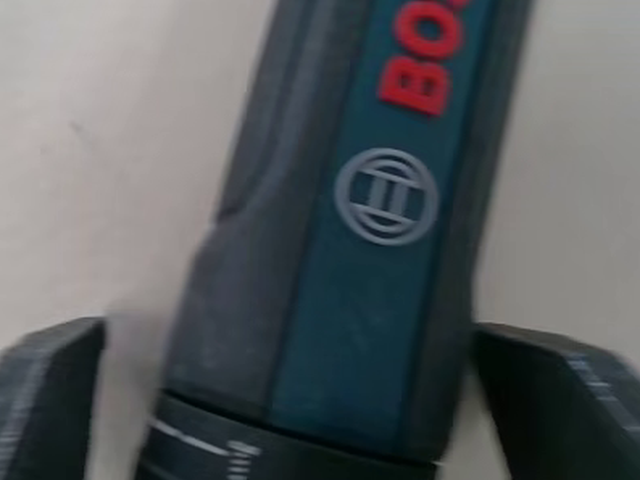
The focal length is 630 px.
**Tell me the distance from the camera to the surface at (321, 269).**
3.1 inches

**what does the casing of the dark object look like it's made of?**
it looks like it's made of plastic.

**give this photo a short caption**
dark bosch tool between gripper fingers

**Quick one: depth of the point seen at (376, 242)?**
3.1 inches

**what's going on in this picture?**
a dark grey and teal tool with red lettering and a round grey logo lies on a pale surface, with a black gripper finger on either side of it.

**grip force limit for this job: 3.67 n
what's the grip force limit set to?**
the grip force limit is 3.67 n.

